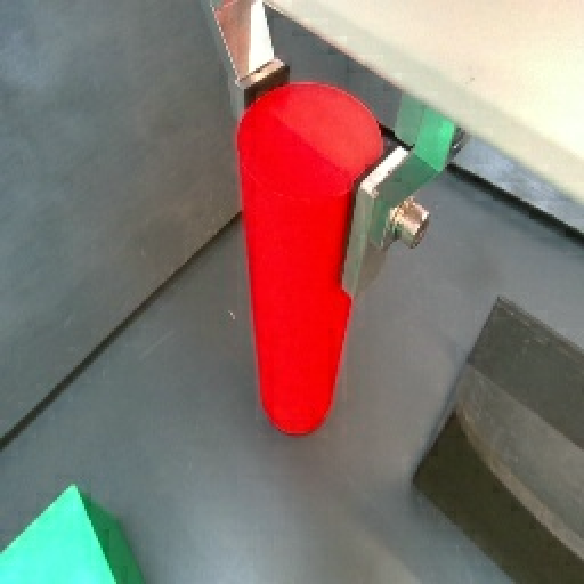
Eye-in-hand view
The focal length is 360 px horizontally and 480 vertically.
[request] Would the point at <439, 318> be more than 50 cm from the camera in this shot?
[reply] Nope.
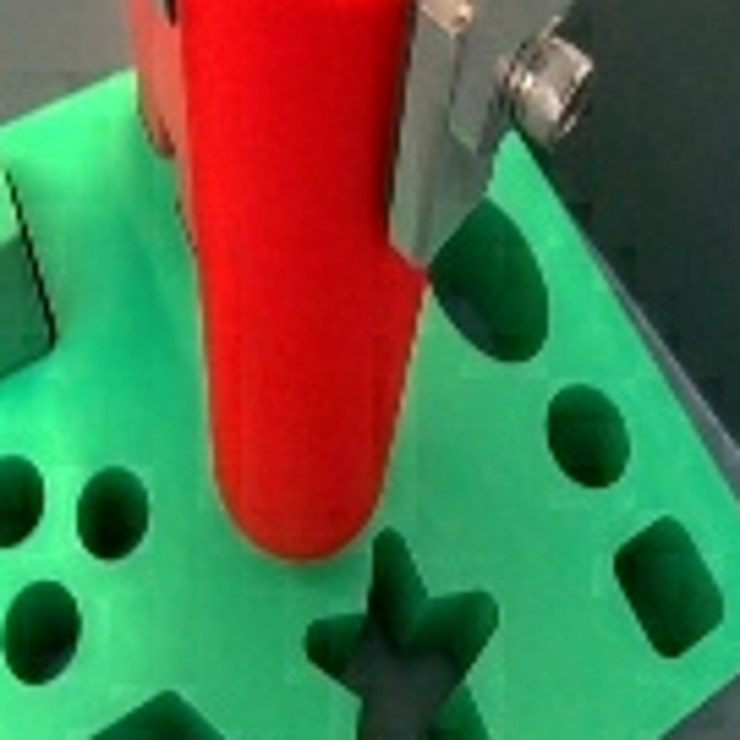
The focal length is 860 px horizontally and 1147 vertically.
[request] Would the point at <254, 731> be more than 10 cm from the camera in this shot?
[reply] Yep.
